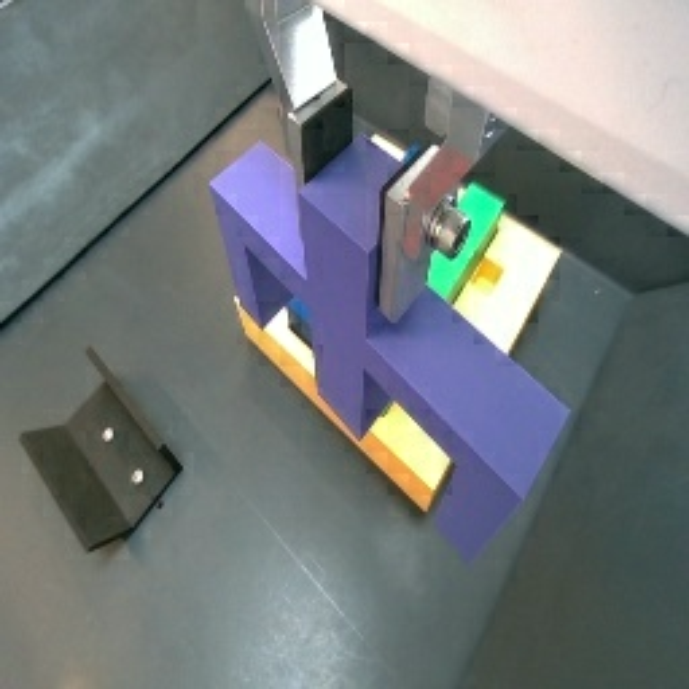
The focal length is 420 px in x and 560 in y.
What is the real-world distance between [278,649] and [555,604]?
0.214 metres

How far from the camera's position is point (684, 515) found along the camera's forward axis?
28.0 cm

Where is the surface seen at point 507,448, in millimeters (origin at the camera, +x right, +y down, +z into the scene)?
(54, 25, 132)

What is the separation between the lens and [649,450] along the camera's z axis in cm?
32.4

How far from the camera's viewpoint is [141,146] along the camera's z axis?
0.550 m

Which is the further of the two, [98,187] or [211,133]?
[211,133]

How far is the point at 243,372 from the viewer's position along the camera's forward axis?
442mm

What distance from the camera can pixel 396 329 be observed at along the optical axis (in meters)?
0.152

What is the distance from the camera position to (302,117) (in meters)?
0.125

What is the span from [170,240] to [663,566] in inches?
20.88

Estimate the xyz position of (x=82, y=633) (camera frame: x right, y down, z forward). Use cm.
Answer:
(-21.4, 18.3, 35.0)

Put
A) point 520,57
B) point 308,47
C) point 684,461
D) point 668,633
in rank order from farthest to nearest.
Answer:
point 684,461 → point 668,633 → point 308,47 → point 520,57

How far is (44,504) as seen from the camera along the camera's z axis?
396 mm

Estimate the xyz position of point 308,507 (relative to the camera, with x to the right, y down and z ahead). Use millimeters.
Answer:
(-26, 112, 382)

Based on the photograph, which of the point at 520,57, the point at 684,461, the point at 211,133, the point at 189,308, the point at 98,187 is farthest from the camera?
the point at 211,133

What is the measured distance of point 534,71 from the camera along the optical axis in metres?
0.062

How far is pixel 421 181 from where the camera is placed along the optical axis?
0.355 feet

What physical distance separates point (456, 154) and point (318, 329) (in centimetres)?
8.7

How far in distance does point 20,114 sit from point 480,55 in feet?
1.956

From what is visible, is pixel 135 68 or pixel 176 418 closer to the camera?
pixel 176 418

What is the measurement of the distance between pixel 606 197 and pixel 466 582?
0.324 metres

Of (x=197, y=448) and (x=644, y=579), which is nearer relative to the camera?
(x=644, y=579)

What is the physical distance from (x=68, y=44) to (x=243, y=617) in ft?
1.769
